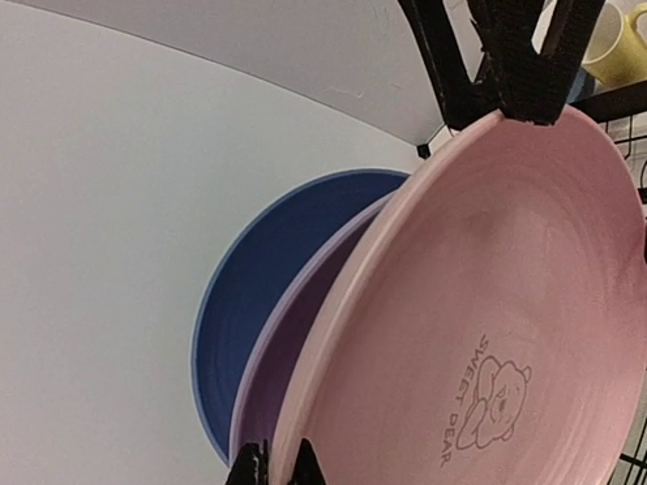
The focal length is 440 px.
Operator: Checking: how far is the blue plate seen at (x=262, y=280) from my camera right now? Use cm. Number only.
Robot: 21.5
Operator: How far back from the lens is the pink plate seen at (x=496, y=321)? Use cm. Number only.
Robot: 14.1
Operator: Which is at less depth: the spot at (x=583, y=265) or the spot at (x=358, y=194)?
Robot: spot at (x=583, y=265)
